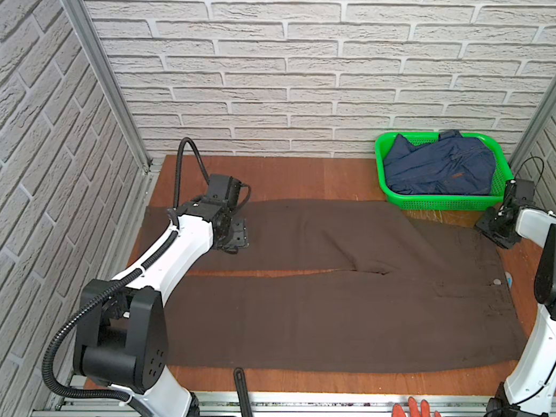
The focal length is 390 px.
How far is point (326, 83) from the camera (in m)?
1.074
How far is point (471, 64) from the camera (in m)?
1.031
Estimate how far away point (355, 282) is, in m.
0.970
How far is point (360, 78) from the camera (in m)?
1.061
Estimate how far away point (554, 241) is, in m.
0.592
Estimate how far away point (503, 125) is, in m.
1.188
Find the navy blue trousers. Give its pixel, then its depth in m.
(454, 164), 1.147 m
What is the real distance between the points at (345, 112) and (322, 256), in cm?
43.5
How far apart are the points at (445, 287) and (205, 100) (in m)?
0.828
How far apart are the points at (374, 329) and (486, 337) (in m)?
0.250
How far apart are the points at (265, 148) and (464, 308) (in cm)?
74.0
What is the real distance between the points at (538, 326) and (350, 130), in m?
0.752
